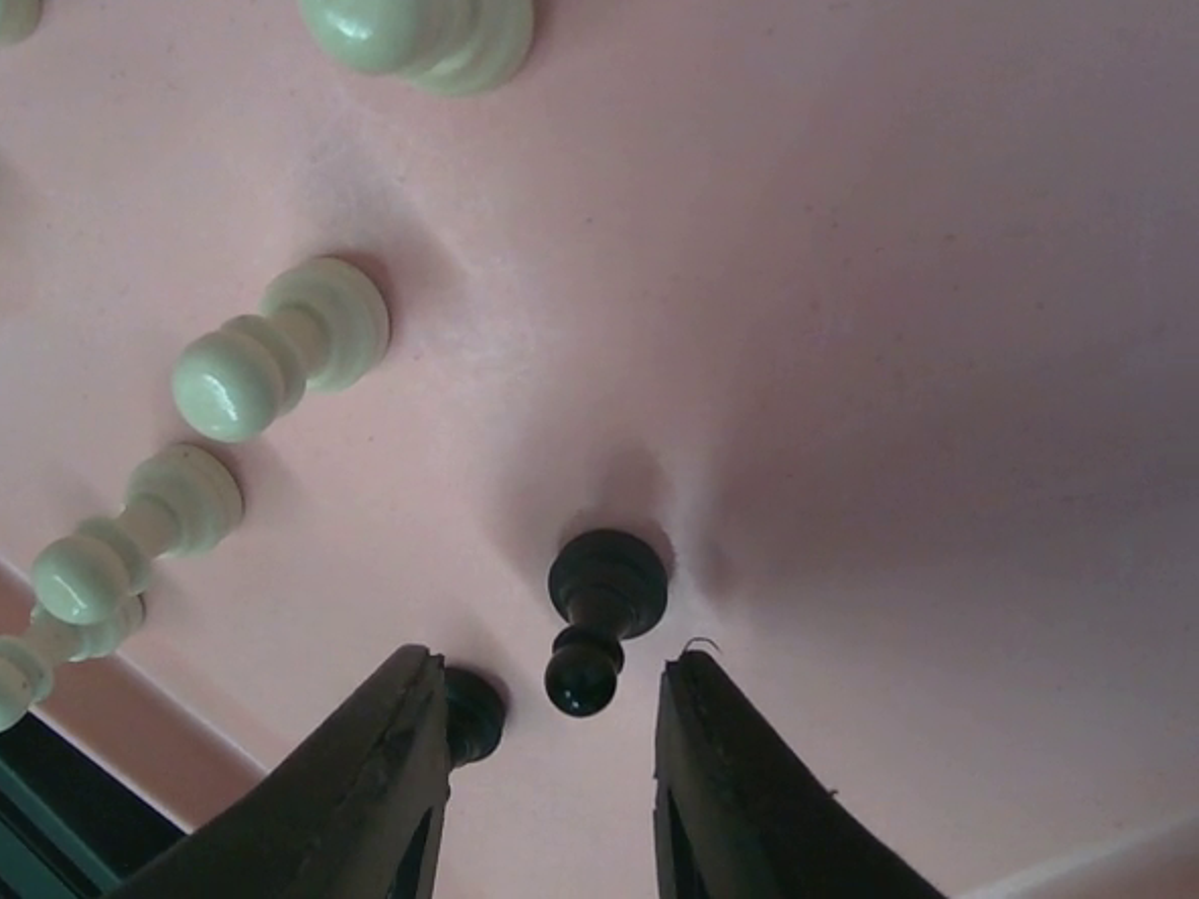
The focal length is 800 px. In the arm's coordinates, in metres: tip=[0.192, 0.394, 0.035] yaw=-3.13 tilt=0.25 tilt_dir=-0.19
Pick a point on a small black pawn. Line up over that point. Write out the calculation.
Small black pawn: pixel (605, 579)
Where the gripper would land: (559, 692)
Gap right in the image ~ 0.003 m
Gap up in the image ~ 0.010 m
Image right, in the arm's axes = (cos(yaw), sin(yaw)) = (cos(-3.13), sin(-3.13)) = (-1.000, -0.012)
Image up, in the arm's axes = (-sin(yaw), cos(yaw)) = (0.012, -1.000)
Move = gap right * image right + gap up * image up = 0.003 * (-1.000, -0.012) + 0.010 * (0.012, -1.000) = (-0.003, -0.010) m
Target = tip + move = (0.192, 0.394) + (-0.003, -0.010) = (0.189, 0.384) m
Distance to move = sqrt((-0.003)**2 + (-0.010)**2) = 0.010 m
Lined up to begin with (within 0.02 m)? 0.010 < 0.02, so yes
